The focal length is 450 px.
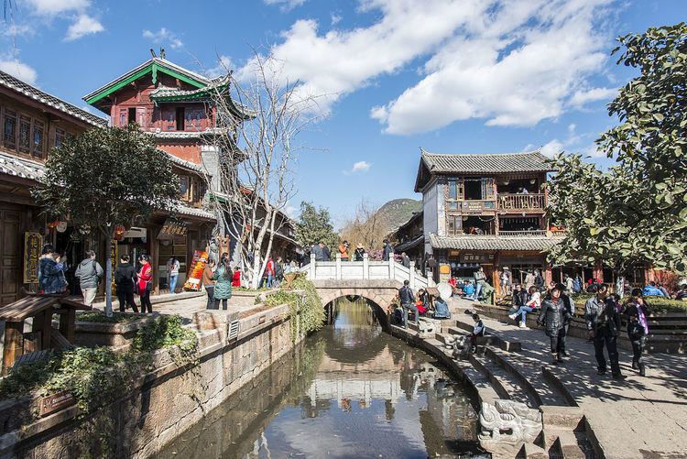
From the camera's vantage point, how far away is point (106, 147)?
23.6ft

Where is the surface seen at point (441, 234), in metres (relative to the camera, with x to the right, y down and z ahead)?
(5.80, 0.32, 26.55)

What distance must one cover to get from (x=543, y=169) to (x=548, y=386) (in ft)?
68.6

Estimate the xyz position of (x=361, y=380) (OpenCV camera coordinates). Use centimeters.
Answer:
(49, 411, 1224)

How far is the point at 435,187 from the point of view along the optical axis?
27.5m

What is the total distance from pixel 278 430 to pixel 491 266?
20.1 metres

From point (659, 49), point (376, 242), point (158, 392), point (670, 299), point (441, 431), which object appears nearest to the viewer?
point (659, 49)

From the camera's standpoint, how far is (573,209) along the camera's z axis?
679cm

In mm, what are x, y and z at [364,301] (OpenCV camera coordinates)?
(1791, 6289, 39156)

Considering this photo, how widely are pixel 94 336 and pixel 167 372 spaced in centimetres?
119

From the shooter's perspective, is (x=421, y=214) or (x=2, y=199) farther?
(x=421, y=214)

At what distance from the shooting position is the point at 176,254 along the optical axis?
59.3 feet

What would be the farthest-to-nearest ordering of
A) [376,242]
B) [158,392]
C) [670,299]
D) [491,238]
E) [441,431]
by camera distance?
1. [376,242]
2. [491,238]
3. [670,299]
4. [441,431]
5. [158,392]

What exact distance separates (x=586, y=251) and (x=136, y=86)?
22.8 m

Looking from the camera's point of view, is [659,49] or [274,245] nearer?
[659,49]

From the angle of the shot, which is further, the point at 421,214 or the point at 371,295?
the point at 421,214

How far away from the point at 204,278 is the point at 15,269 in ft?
13.3

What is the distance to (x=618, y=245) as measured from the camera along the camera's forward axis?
502 centimetres

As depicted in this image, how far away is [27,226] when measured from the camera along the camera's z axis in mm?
10047

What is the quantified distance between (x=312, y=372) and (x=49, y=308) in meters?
8.67

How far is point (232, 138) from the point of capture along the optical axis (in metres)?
18.6

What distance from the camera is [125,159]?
24.2 feet

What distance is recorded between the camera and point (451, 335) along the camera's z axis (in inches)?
525
